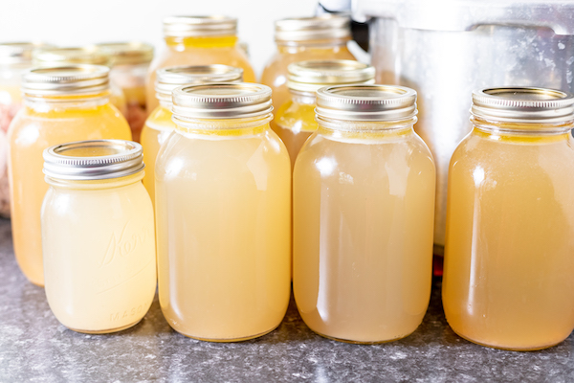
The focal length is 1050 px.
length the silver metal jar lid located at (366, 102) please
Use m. Approx. 0.068 meters.
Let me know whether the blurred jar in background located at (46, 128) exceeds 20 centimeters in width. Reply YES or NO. NO.
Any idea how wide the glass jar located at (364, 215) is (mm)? Approx. 98 millimeters.
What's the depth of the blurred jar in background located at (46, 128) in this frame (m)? Approx. 0.839 meters.
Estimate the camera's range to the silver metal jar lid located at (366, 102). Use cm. Approx. 72.1 centimeters.
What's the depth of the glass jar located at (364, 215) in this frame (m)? Approx. 0.739 meters.
